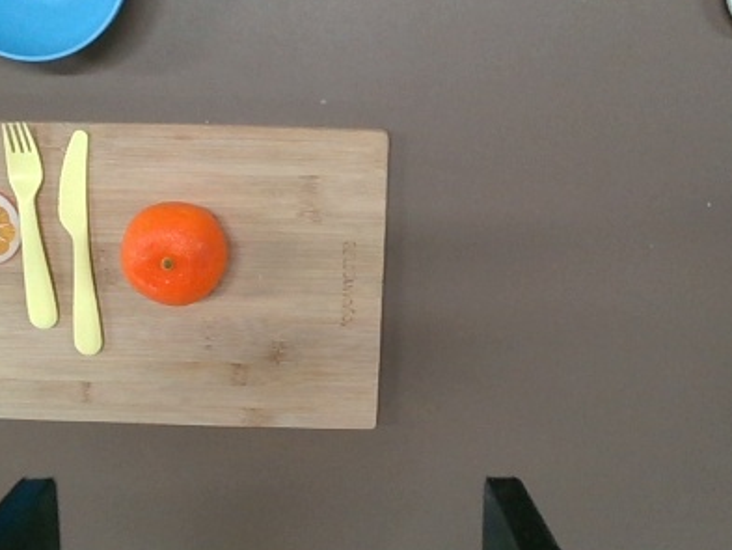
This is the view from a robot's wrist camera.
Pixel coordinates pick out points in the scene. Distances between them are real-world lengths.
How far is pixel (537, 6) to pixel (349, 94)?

I'd say 15.2 cm.

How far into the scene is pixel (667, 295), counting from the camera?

I'd say 58.9 cm.

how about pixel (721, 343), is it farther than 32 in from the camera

No.

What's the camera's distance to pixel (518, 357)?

It's roughly 59.6 cm from the lens.

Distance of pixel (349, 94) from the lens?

53.4 cm, roughly.

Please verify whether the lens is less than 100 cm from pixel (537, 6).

Yes.

